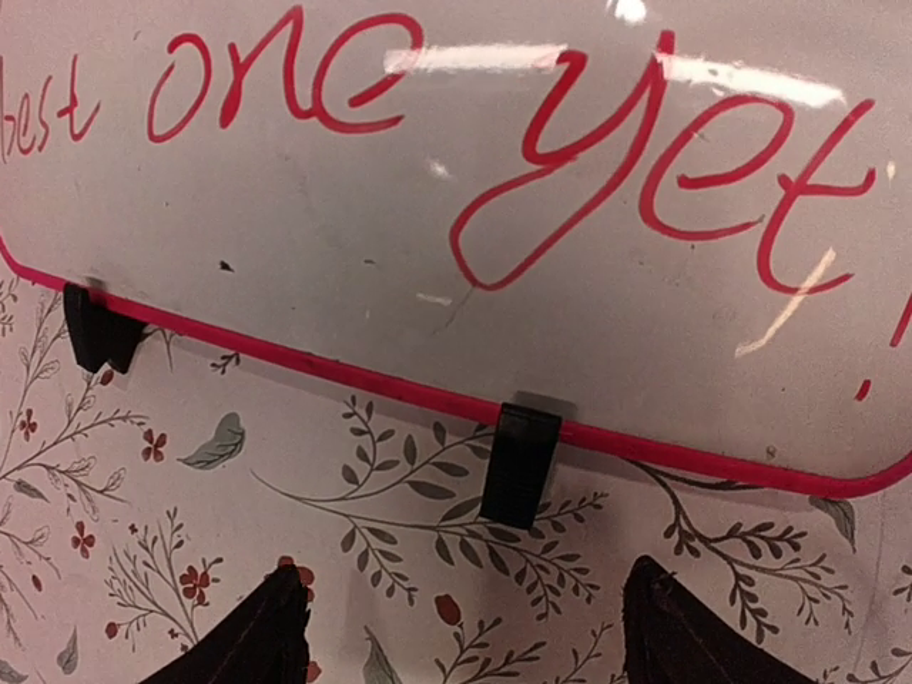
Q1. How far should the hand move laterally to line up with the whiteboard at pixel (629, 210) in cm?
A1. 2.9 cm right.

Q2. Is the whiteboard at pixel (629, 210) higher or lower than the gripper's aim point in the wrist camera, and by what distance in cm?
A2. 7.3 cm up.

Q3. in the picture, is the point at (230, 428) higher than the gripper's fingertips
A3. Yes.

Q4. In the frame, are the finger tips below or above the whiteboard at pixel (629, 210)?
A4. Below.

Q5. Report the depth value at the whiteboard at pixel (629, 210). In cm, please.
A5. 8.1 cm.

